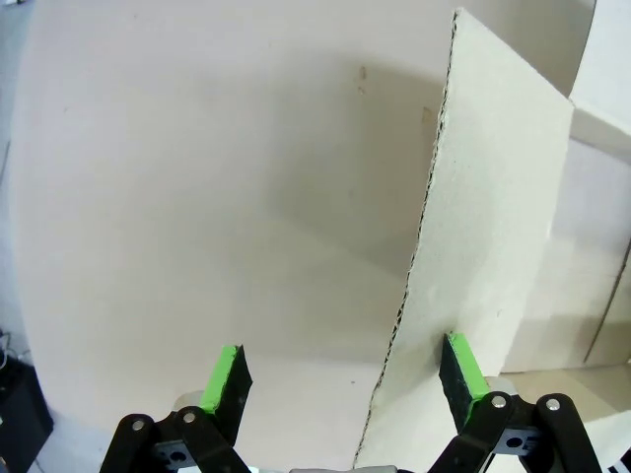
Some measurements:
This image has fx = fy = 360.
[request] i need the depth for the point at (461, 334)
Use m. Format: JSON
[reply] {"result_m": 0.131}
[request] Out of the point at (119, 59) and the point at (454, 300), which one is the farther away? Format: JSON
[reply] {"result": "point at (119, 59)"}
[request] please estimate depth for the point at (442, 48)
Use m. Format: JSON
[reply] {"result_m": 0.237}
[request] how far away is the point at (137, 327) from the camera in this shot
Use m. Format: JSON
[reply] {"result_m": 0.302}
